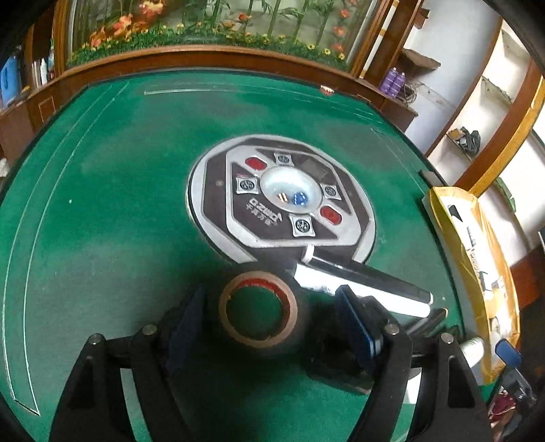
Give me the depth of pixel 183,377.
About 93 millimetres.
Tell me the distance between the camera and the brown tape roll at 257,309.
The brown tape roll at 257,309 sits about 129 millimetres away.
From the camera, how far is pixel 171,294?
Somewhere near 120 millimetres.
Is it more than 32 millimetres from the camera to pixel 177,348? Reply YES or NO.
YES.
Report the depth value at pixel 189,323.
It's 82 millimetres away.
